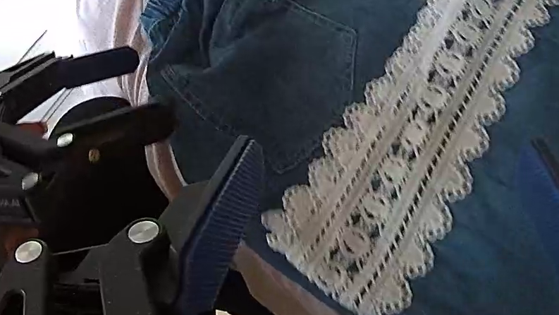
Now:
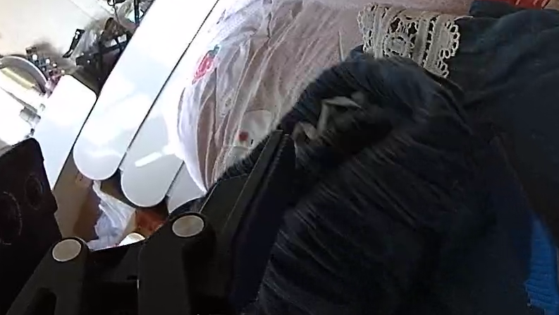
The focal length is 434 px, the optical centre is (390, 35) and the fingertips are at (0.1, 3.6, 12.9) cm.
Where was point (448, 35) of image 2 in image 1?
out of view
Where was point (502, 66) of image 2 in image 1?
out of view
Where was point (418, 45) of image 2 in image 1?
out of view
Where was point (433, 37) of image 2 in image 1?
out of view
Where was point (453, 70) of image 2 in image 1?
[553, 15]
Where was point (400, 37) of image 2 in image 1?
out of view
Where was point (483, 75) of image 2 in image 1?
out of view
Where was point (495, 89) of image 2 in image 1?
out of view
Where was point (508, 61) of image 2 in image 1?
out of view
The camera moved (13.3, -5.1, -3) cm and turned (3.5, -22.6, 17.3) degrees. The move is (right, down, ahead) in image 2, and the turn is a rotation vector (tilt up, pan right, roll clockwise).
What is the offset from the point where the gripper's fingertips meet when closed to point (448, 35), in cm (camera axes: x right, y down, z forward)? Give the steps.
Same point in image 1: out of view, so can't triangulate
Estimated depth ~ 20.7 cm
Right of the camera = (x - centre x) * depth / focal length = (448 - 390) * 20.7 / 434 = 2.8 cm
Down from the camera = (y - centre y) * depth / focal length = (35 - 35) * 20.7 / 434 = 0.0 cm
Offset = (right, down, depth) - fingertips = (2.8, 0.0, 20.7) - (0.1, 3.6, 12.9) = (2.7, -3.6, 7.8) cm
Between the fingers? no
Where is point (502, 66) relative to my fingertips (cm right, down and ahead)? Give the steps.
Same point in image 1: out of view, so can't triangulate
Estimated depth ~ 17.8 cm
Right of the camera = (x - centre x) * depth / focal length = (502 - 390) * 17.8 / 434 = 4.6 cm
Down from the camera = (y - centre y) * depth / focal length = (66 - 35) * 17.8 / 434 = 1.3 cm
Offset = (right, down, depth) - fingertips = (4.6, 1.3, 17.8) - (0.1, 3.6, 12.9) = (4.5, -2.3, 4.9) cm
Between the fingers? no
